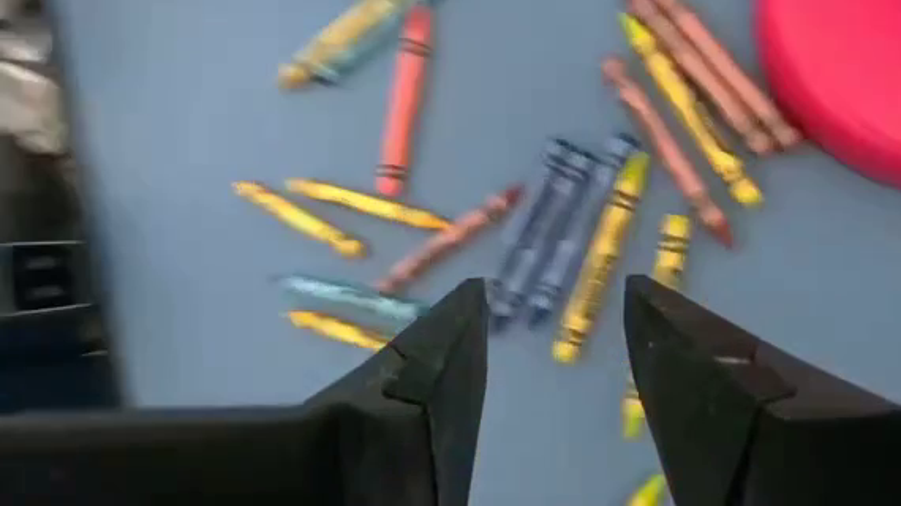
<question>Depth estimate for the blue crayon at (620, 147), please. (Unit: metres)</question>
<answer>0.211 m</answer>
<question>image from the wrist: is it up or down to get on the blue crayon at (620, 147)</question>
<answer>Up</answer>
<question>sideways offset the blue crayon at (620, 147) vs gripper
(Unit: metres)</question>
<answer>0.037 m to the right</answer>
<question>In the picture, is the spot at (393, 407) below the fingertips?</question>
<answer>Yes</answer>
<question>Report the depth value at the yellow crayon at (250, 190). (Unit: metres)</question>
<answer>0.281 m</answer>
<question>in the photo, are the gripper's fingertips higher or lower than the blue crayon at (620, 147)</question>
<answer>Lower</answer>
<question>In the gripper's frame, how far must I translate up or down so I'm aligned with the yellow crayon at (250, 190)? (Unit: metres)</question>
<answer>0.026 m down</answer>
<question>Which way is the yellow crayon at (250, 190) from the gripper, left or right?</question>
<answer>Left</answer>
